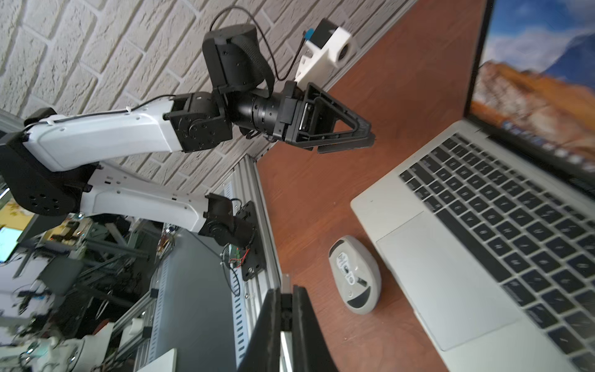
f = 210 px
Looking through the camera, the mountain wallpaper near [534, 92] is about 0.211 metres away.
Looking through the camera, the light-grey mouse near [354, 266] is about 0.298 metres away.
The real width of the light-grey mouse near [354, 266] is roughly 0.066 metres.
